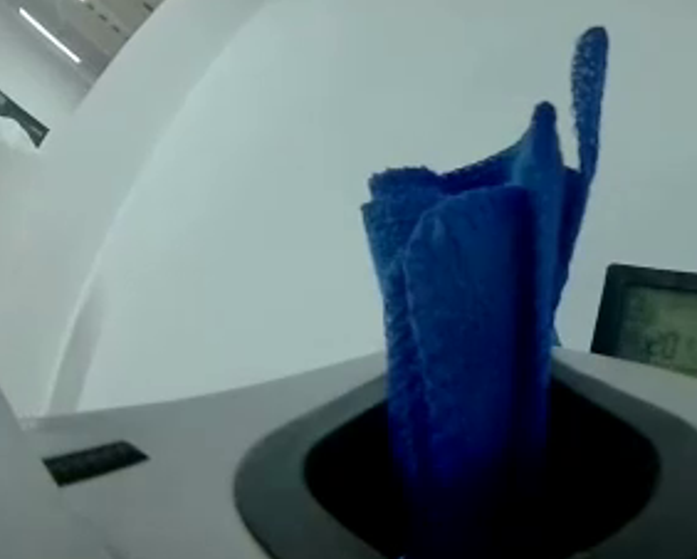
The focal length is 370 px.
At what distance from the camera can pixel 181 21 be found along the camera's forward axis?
1187mm

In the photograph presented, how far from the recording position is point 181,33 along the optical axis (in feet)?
3.93

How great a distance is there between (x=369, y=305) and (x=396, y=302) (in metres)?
0.23

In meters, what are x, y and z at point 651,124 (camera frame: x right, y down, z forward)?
(0.177, -0.086, 0.159)

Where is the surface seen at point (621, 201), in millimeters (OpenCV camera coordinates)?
(148, -37, 166)

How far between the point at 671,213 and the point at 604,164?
5.5 centimetres

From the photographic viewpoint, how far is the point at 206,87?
1.08 metres

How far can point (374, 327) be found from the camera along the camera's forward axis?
0.29 meters

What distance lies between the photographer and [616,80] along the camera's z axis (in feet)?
0.60

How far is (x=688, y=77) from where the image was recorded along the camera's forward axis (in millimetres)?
142

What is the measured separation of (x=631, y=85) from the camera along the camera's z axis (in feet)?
0.57

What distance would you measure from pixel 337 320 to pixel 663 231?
0.25 meters

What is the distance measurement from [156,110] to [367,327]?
1.29 meters

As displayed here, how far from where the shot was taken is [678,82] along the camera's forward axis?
0.483ft

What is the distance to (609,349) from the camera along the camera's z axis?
0.459 feet

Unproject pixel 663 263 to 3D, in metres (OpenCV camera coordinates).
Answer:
(0.149, 0.002, 0.141)
